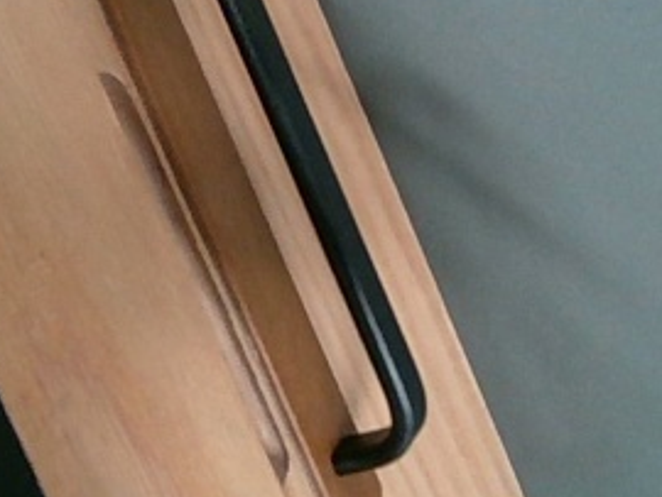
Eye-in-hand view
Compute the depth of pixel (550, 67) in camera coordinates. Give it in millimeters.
Roughly 350 mm.
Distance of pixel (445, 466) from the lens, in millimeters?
Roughly 345 mm.
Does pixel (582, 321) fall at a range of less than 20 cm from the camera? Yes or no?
No.
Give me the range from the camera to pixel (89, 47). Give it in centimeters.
Roughly 23 cm.
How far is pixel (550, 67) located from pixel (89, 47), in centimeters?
Roughly 19 cm.
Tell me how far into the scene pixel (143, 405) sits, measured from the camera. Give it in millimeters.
Roughly 209 mm.
